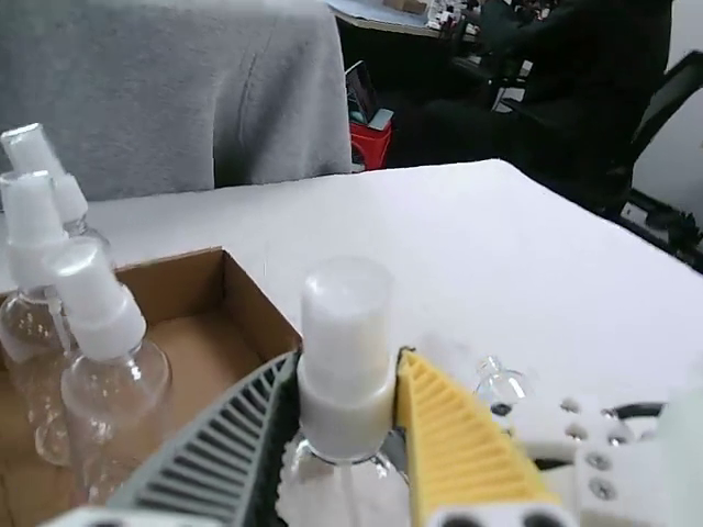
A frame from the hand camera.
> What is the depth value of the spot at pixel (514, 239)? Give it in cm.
50.4 centimetres
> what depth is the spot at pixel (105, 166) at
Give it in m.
0.445 metres
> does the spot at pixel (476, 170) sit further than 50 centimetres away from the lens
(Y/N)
Y
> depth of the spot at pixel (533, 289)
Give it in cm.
43.9 centimetres
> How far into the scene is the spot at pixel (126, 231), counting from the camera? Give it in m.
0.407 metres
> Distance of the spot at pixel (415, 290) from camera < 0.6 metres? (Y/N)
Y
